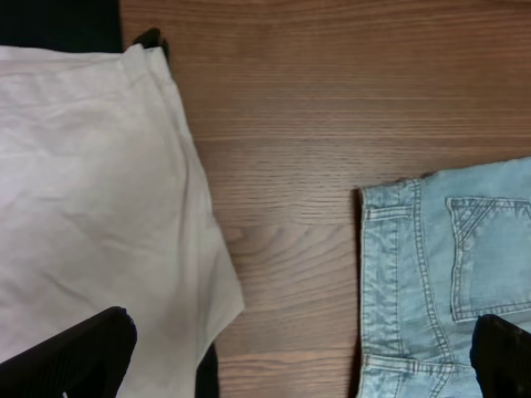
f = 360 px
What is the forward (approach-axis) distance from the jaw tips to the denim at pixel x=514, y=239? Tell me briefly. Something like 27.4 cm.
Relative to where the hand is now, is the denim at pixel x=514, y=239 left or right? Tell me briefly. The answer is right.
